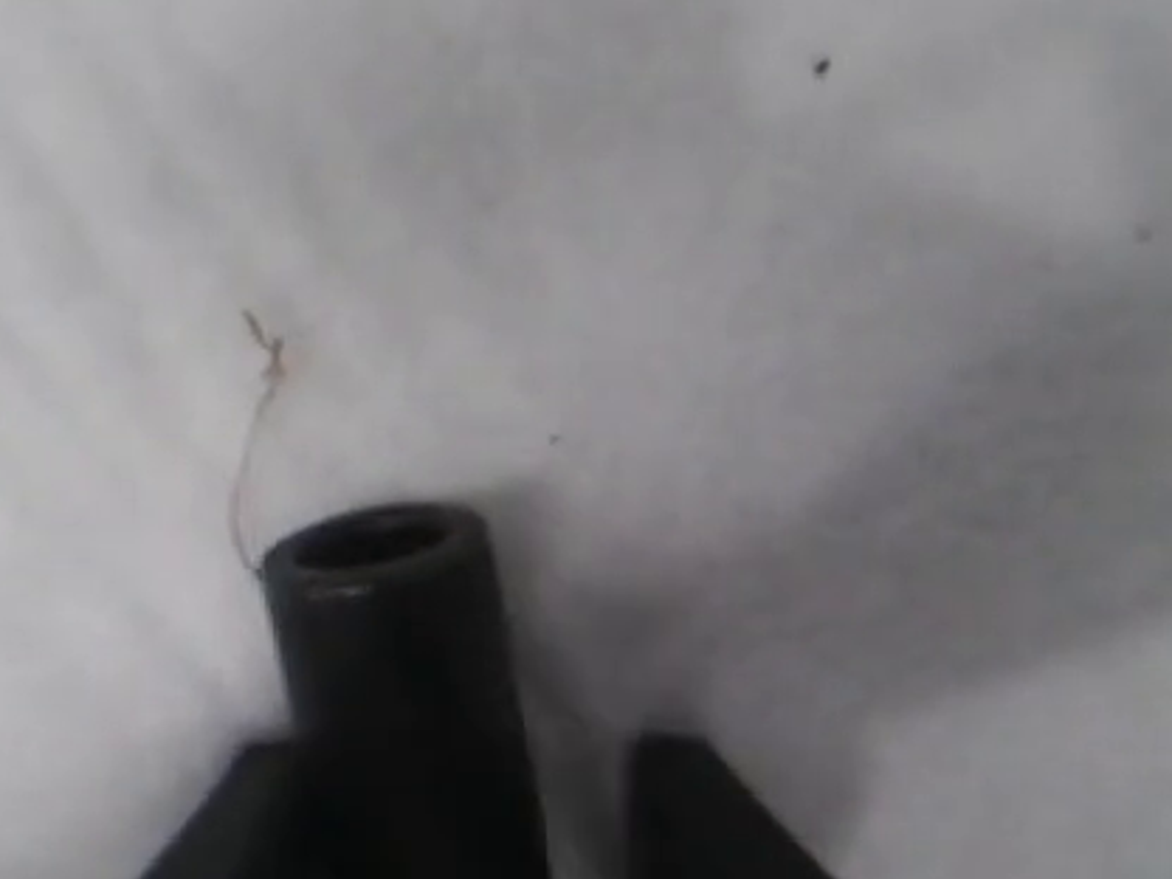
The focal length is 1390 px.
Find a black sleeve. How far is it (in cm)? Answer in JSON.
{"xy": [409, 739], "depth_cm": 9.9}
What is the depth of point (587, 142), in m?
0.103
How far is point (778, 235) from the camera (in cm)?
10.5
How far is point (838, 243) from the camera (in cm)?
10.5
